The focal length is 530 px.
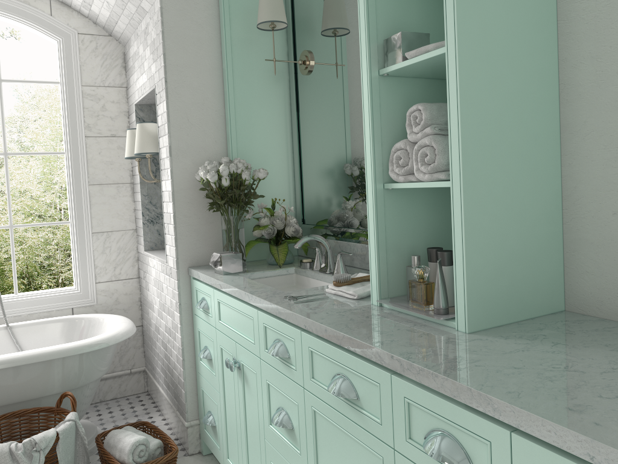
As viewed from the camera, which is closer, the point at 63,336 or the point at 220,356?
the point at 220,356

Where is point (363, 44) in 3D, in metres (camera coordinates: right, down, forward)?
(0.20, -0.60, 1.96)

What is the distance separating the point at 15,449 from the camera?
94.6 inches

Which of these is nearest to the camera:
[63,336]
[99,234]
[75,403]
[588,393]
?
[588,393]

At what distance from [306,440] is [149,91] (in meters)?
2.44

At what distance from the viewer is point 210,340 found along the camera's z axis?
295cm

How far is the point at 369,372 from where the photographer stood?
1552 mm

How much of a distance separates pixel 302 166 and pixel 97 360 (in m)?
1.72

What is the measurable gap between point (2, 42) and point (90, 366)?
22.9ft

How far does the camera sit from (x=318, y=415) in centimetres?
186

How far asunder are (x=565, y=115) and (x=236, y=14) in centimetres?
217

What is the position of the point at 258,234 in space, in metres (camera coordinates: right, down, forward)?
(-0.30, 0.15, 3.15)

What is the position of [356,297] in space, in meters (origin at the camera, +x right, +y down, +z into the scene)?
(0.19, 0.35, 2.10)

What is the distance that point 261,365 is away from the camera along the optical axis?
7.51 ft

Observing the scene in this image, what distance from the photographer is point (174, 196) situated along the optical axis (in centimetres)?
316

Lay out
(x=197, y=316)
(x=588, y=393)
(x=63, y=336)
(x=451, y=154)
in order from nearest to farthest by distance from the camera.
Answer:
1. (x=588, y=393)
2. (x=451, y=154)
3. (x=197, y=316)
4. (x=63, y=336)

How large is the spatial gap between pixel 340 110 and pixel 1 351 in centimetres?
273

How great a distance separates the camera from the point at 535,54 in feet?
5.57

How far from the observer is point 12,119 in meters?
8.26

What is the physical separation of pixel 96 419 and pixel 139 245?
4.20 feet

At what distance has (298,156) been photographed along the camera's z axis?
339cm

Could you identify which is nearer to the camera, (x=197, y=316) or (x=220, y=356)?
(x=220, y=356)

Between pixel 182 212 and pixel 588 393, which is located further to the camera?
pixel 182 212
